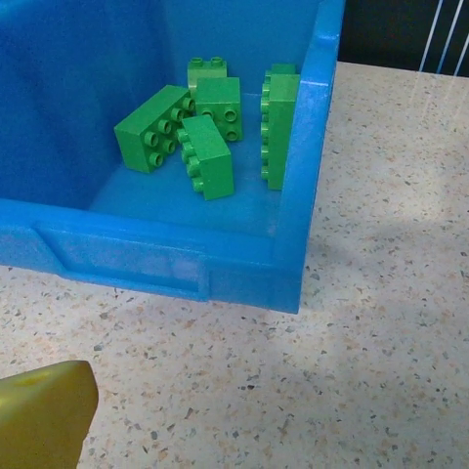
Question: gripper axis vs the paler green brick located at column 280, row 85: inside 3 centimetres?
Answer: Nope

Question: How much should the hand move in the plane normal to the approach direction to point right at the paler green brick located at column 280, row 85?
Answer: Left: 0.1 centimetres, up: 5.4 centimetres

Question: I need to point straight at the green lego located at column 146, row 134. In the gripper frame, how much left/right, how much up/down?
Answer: Left: 8.7 centimetres, up: 2.4 centimetres

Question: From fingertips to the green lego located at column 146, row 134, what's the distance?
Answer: Around 19.9 centimetres

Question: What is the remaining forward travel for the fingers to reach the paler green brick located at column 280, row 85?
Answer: Around 16.3 centimetres

